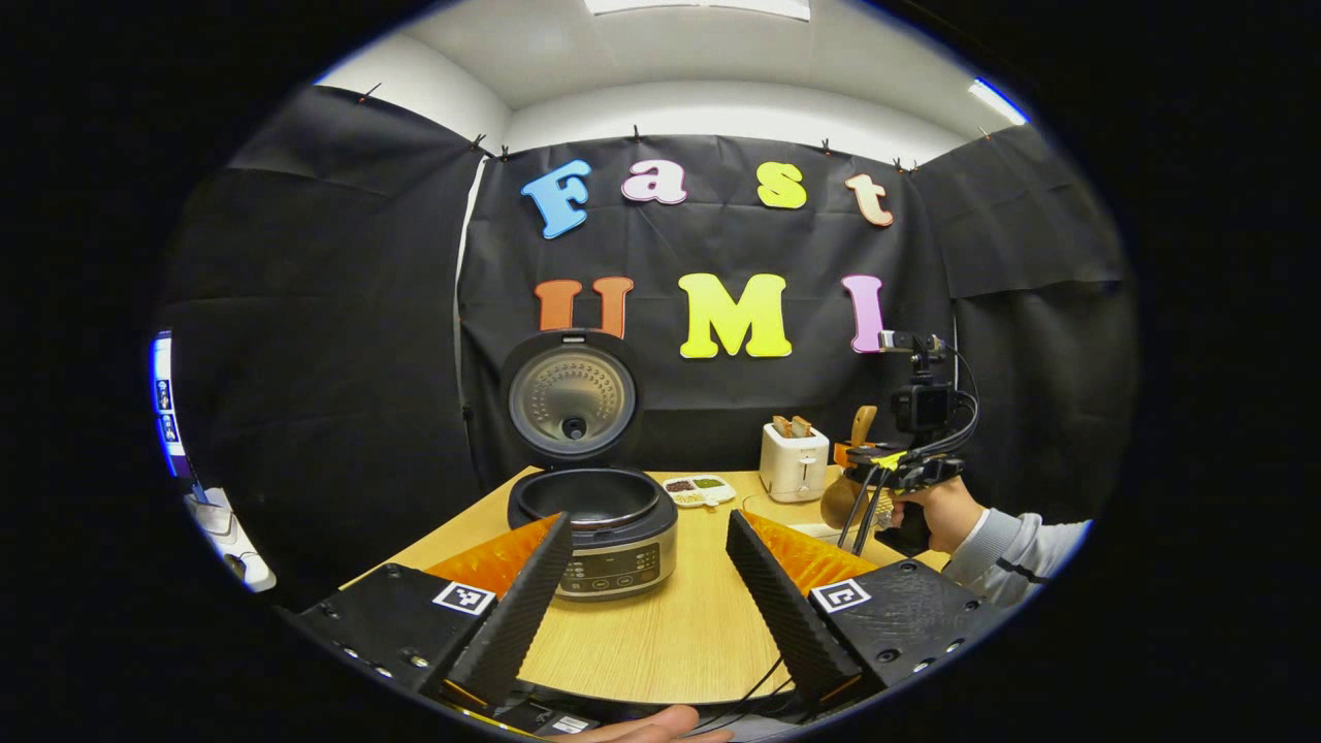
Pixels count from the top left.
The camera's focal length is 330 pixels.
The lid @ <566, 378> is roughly 19.7cm across.
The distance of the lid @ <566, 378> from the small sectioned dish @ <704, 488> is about 44.2cm.
